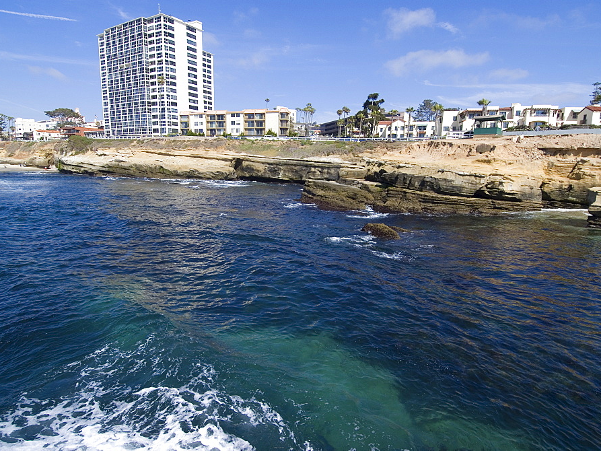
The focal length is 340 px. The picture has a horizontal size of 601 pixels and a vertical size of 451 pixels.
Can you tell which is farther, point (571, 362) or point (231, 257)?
point (231, 257)

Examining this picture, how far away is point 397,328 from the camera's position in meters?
11.3

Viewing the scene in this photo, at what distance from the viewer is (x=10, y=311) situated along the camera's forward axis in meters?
11.6

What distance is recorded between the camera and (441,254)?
1914 centimetres

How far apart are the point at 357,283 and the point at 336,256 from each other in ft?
12.7

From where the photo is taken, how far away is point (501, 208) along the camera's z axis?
31219 mm

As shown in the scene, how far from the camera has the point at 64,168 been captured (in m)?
62.9

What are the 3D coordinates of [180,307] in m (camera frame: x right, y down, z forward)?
(-4.35, 2.99, 12.19)

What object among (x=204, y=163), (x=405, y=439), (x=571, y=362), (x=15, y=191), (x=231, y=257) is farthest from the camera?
(x=204, y=163)

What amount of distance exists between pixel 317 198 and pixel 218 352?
26825mm

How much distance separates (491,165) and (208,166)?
39730 mm

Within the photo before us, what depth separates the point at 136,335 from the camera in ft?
33.9

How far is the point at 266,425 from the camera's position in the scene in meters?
7.24

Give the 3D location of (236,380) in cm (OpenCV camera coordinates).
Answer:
(-163, 394, 857)

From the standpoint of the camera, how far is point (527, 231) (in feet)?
80.4

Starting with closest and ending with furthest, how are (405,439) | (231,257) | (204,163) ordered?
(405,439) < (231,257) < (204,163)

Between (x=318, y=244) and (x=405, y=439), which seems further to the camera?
(x=318, y=244)

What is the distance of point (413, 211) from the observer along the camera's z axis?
3101cm

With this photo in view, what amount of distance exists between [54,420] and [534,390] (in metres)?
11.2

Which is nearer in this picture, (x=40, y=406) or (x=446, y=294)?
(x=40, y=406)

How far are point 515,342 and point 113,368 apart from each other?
463 inches

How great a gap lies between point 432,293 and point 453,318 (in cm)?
208

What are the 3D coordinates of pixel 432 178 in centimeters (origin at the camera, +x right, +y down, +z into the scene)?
(1236, -439, 3199)
